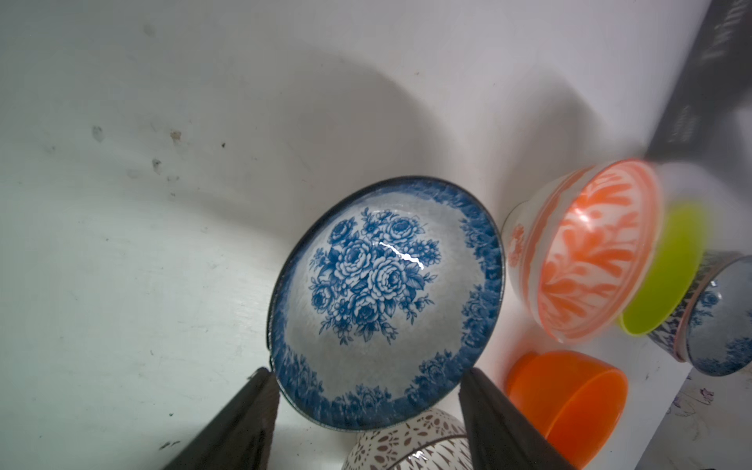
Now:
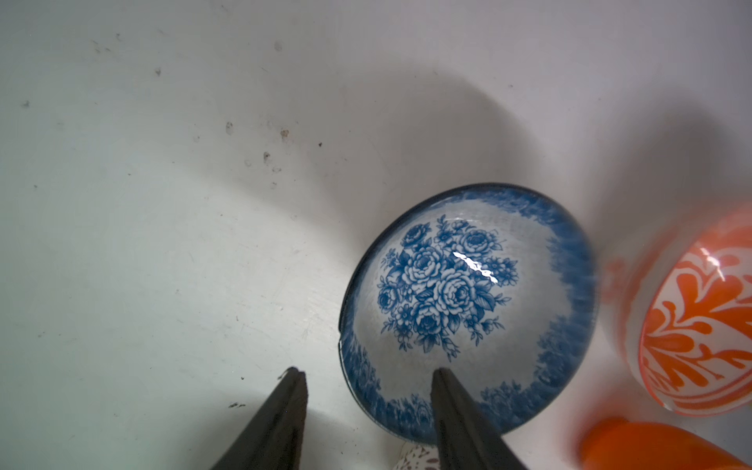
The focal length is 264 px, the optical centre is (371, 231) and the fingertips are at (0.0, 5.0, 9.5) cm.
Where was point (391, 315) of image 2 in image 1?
[328, 313]
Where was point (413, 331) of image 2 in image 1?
[352, 324]
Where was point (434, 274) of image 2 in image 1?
[366, 265]
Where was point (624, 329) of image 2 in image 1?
[527, 285]
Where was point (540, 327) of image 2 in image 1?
[462, 298]
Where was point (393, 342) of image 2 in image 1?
[332, 339]
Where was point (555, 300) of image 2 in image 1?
[472, 272]
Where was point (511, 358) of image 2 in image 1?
[442, 330]
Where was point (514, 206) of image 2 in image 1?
[428, 194]
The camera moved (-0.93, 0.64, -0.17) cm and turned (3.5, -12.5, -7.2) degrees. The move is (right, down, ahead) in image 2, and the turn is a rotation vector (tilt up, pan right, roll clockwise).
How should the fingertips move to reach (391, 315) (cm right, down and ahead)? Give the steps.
In image 1: (328, 313)
Lens distortion: small
Corrected for the turn = (328, 313) rotated by (-3.5, 12.5, 7.2) degrees = (375, 327)
Shift in x = 375 - 391 = -16 px
Pixels from centre = 375 - 371 = 4 px
Depth = (focal length · move right - pixels from centre · move ahead) / shift = (264 · (-0.93) - 4 · (-0.17)) / (-16) = (-245.52 - (-0.68)) / (-16) = -244.84 / (-16) = 15.3 cm
Right of the camera ≈ 1.2 cm
Down from the camera ≈ 4.6 cm
From the fingertips = (right, down, depth) - fingertips = (1.2, 4.6, 15.3) - (0.0, 5.0, 9.5) = (1.2, -0.4, 5.8) cm
If I closed now, would that point be between the fingertips? no
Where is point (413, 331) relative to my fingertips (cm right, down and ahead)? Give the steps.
In image 1: (352, 324)
Lens distortion: small
Corrected for the turn = (352, 324) rotated by (-3.5, 12.5, 7.2) degrees = (397, 343)
Shift in x = 397 - 413 = -16 px
Pixels from centre = 397 - 371 = 26 px
Depth = (focal length · move right - pixels from centre · move ahead) / shift = (264 · (-0.93) - 26 · (-0.17)) / (-16) = (-245.52 - (-4.42)) / (-16) = -241.1 / (-16) = 15.1 cm
Right of the camera ≈ 2.4 cm
Down from the camera ≈ 5.4 cm
From the fingertips = (right, down, depth) - fingertips = (2.4, 5.4, 15.1) - (0.0, 5.0, 9.5) = (2.4, 0.4, 5.6) cm
If I closed now, would that point be between the fingertips? no
